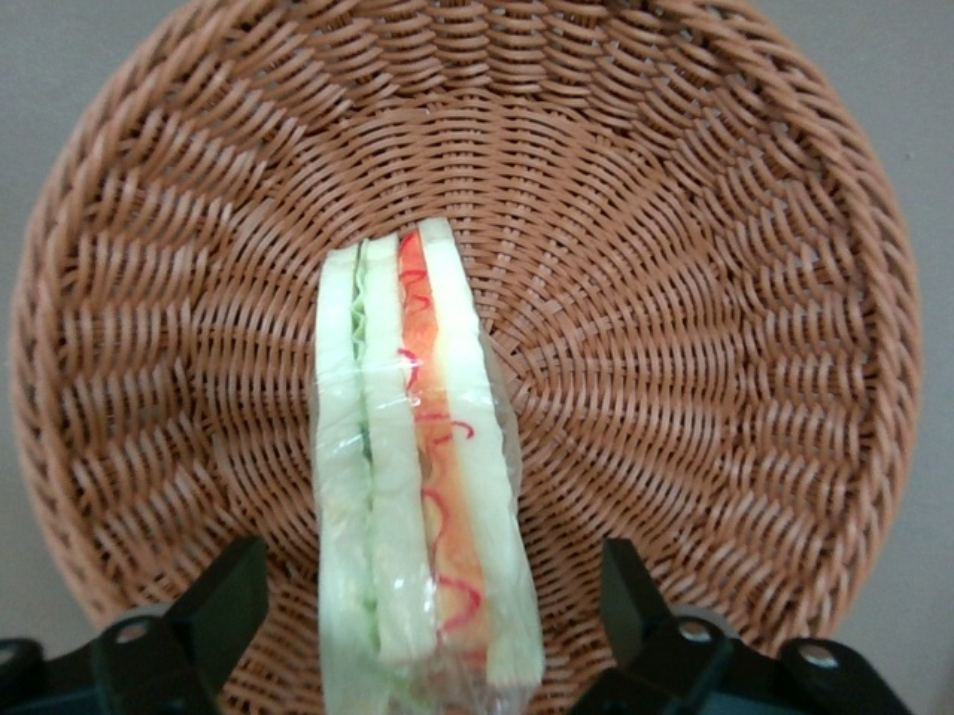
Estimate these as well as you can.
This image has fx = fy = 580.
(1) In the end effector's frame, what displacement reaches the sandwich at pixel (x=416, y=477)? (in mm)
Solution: 3 mm to the left / 30 mm up / 22 mm back
